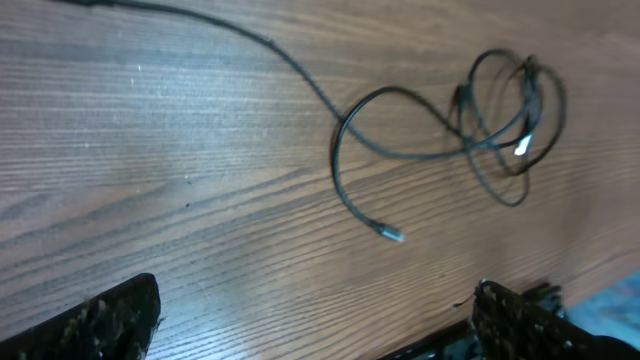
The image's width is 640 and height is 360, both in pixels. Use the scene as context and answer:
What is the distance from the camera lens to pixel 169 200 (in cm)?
23.3

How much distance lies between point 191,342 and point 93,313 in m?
0.21

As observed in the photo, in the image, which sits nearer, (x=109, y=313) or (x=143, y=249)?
(x=109, y=313)

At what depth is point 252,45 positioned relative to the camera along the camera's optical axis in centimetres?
25.4

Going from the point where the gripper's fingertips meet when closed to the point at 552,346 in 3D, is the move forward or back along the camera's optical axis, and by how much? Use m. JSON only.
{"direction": "back", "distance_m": 0.030}

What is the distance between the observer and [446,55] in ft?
1.16

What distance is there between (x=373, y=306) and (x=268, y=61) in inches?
9.89

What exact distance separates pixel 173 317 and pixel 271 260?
0.273 ft

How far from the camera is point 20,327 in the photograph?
0.650 ft

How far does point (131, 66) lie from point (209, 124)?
62 mm

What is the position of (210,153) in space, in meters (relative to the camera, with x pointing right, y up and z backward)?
(-0.083, 0.020, -0.245)

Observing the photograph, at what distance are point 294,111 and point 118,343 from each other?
22.0 cm

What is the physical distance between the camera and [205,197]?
0.24 m

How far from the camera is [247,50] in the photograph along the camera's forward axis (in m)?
0.25

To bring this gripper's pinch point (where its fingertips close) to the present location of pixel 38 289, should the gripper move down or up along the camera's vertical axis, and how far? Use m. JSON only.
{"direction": "down", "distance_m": 0.034}

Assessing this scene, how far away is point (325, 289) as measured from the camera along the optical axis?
29.9cm

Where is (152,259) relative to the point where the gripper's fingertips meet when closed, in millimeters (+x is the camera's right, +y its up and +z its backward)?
(-119, -23, -135)

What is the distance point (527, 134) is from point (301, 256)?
34.1 cm

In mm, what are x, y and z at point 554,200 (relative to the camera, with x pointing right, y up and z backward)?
(342, -29, -471)

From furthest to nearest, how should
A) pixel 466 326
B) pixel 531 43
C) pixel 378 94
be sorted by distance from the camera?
pixel 531 43
pixel 466 326
pixel 378 94

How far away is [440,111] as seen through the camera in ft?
1.16

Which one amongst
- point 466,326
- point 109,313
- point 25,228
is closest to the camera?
point 109,313

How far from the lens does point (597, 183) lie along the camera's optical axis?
52.9 centimetres

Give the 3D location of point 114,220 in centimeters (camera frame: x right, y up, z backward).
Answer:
(-14.0, -2.7, -21.8)

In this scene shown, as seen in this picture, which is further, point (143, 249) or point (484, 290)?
point (143, 249)

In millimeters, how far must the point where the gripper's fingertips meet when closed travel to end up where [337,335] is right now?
243

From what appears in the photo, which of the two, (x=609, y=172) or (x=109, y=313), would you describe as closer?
(x=109, y=313)
